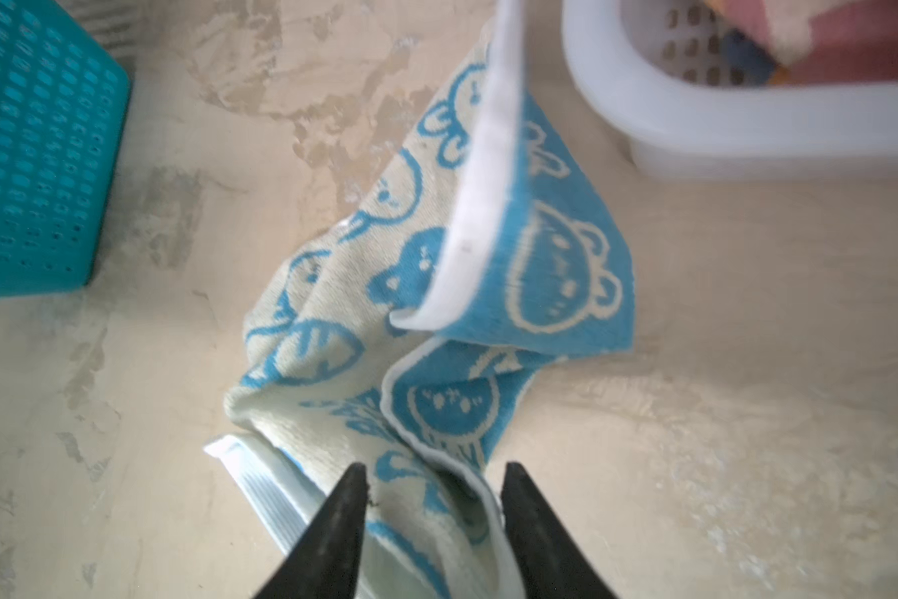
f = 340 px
To drag the cloth at pixel (834, 40) toward the centre of the photo, which way should it be pulled, right or left?
Left

To hold on to the white basket at pixel (718, 130) for as long as possible while panning, which way should the camera go, left or right?
Right

